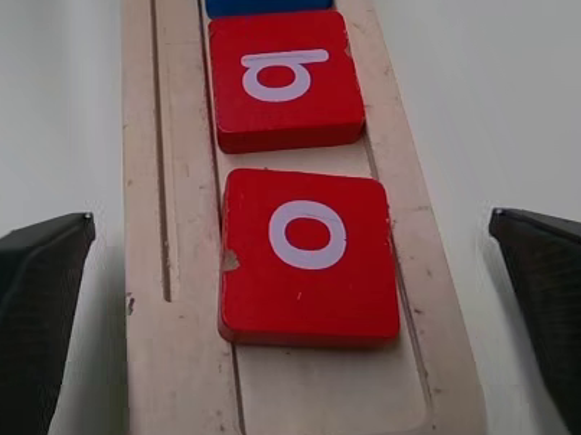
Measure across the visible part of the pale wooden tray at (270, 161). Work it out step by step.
Physical size ≈ 5.6 cm
Edge pixels: (125, 169), (415, 154)
Size in pixels = √((415 − 125)² + (169 − 154)²) = 290 px
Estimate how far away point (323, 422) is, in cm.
8.7
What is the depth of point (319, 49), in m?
0.117
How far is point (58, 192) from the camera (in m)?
0.121
